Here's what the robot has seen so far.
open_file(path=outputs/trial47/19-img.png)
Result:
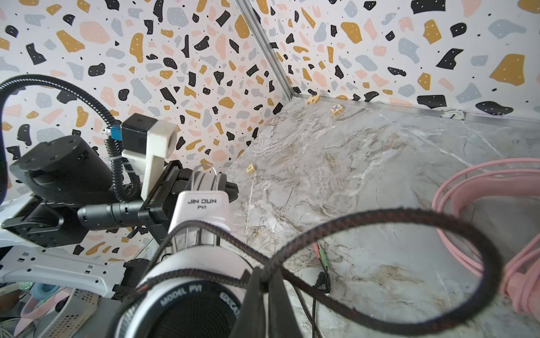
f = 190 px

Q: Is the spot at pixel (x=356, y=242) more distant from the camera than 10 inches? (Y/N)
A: Y.
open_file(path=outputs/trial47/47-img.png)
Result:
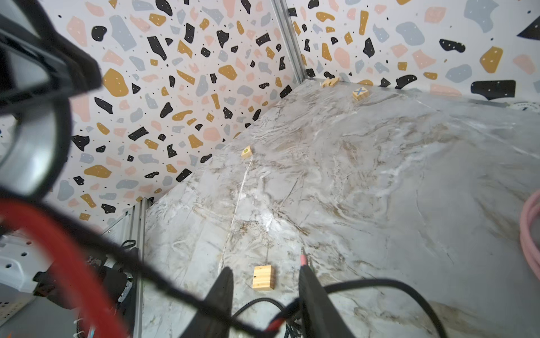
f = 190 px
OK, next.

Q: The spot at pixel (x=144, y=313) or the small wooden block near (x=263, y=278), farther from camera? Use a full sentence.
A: Looking at the spot at pixel (x=144, y=313) and the small wooden block near (x=263, y=278), the one further back is the spot at pixel (x=144, y=313).
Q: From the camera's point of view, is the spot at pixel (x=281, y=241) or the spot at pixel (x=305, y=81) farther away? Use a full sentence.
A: Looking at the spot at pixel (x=305, y=81) and the spot at pixel (x=281, y=241), the one further back is the spot at pixel (x=305, y=81).
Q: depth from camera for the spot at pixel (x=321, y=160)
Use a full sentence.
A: From the viewpoint of this photo, the spot at pixel (x=321, y=160) is 16.2 inches away.
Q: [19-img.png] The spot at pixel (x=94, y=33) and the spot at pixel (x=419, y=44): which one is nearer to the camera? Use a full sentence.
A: From the camera's viewpoint, the closer of the spot at pixel (x=94, y=33) and the spot at pixel (x=419, y=44) is the spot at pixel (x=419, y=44).
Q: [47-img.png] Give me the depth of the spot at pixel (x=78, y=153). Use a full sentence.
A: Seen from the camera, the spot at pixel (x=78, y=153) lies at a depth of 21.4 inches.
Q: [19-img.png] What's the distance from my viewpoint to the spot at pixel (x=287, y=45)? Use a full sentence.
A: The camera sees the spot at pixel (x=287, y=45) at a depth of 26.3 inches.
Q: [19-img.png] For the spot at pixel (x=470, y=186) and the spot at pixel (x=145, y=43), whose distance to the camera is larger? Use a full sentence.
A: In terms of distance to the camera, between the spot at pixel (x=470, y=186) and the spot at pixel (x=145, y=43) the larger belongs to the spot at pixel (x=145, y=43).
